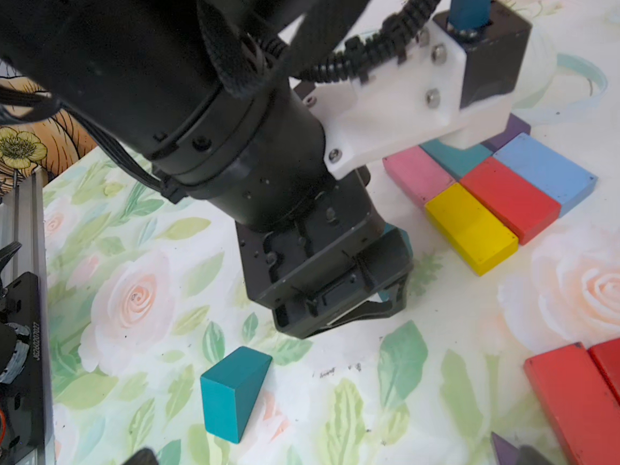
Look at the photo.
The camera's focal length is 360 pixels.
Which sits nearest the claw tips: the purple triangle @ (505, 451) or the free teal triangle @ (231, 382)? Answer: purple triangle
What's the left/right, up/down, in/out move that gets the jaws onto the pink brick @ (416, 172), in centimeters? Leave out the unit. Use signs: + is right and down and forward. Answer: 6.0, -1.9, 20.8
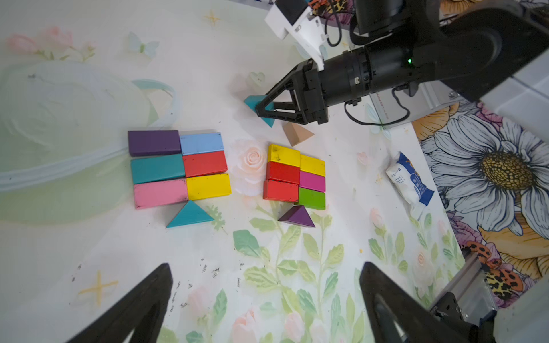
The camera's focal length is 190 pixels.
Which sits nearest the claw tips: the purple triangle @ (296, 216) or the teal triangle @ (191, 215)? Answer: teal triangle
